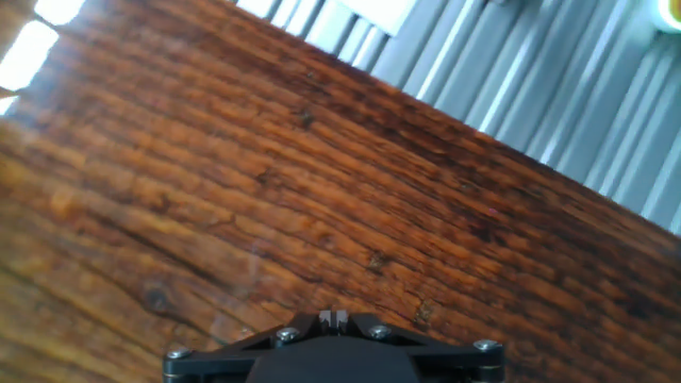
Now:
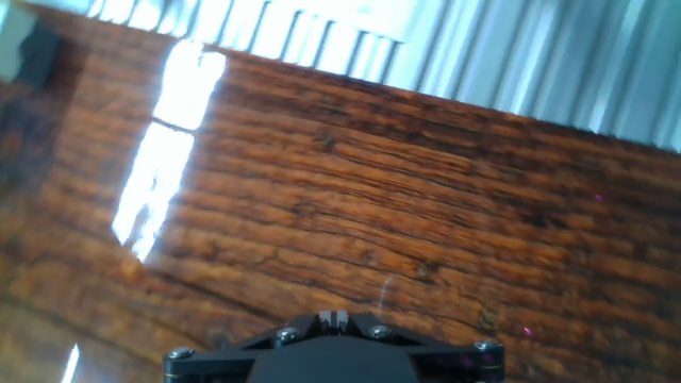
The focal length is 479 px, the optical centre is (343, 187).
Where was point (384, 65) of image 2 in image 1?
[373, 55]
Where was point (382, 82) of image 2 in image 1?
[368, 72]
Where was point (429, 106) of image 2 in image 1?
[408, 107]
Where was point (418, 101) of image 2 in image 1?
[399, 99]
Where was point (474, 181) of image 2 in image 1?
[436, 187]
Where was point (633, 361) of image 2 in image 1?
[534, 367]
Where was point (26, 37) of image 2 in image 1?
out of view
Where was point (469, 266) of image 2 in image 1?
[417, 265]
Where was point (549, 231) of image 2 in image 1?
[491, 246]
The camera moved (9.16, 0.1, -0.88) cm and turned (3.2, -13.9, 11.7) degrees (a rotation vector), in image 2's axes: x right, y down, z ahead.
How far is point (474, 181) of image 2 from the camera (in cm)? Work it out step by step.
Match in image 1: (436, 187)
Lens distortion: small
With the camera's turn undone = (436, 187) rotated by (-3.2, 13.9, -11.7) degrees = (565, 182)
Shift in x = 565 - 474 = 91 px
Pixels from centre = 565 - 343 = 222 px
Depth = (focal length · move right - pixels from centre · move ahead) / shift = (479 · 9.16 - 222 · (-0.88)) / 91 = (4387.64 - (-195.36)) / 91 = 4583 / 91 = 50.4 cm
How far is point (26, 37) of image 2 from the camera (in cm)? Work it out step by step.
Match in image 1: out of view, so can't triangulate
Depth ≈ 55.4 cm
